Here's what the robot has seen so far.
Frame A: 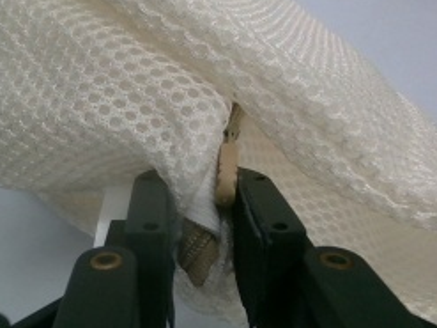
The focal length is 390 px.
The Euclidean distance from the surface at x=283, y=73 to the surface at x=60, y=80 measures 5.5 cm.
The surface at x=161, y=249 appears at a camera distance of 7.4 cm.
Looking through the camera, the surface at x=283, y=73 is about 9.4 cm away.
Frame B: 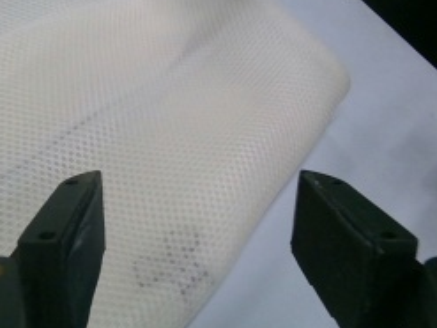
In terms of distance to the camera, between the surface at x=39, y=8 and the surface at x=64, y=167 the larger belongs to the surface at x=39, y=8.
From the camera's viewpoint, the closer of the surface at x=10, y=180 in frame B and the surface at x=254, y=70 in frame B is the surface at x=10, y=180 in frame B.
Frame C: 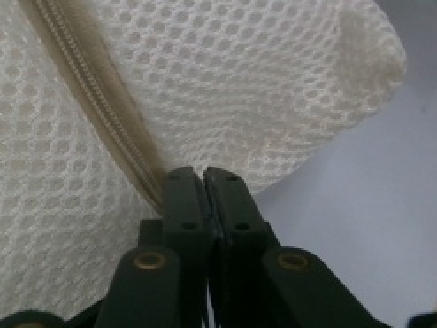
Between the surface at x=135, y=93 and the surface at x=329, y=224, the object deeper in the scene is the surface at x=329, y=224.
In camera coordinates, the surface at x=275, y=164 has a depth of 14.0 cm.
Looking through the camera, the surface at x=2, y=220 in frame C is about 8.4 cm away.
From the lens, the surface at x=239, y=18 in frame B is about 33.2 cm away.
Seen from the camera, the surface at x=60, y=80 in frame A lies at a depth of 9.3 cm.
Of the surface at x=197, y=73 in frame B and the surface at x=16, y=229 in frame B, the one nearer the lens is the surface at x=16, y=229 in frame B.
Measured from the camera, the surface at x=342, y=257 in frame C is 16.0 cm away.
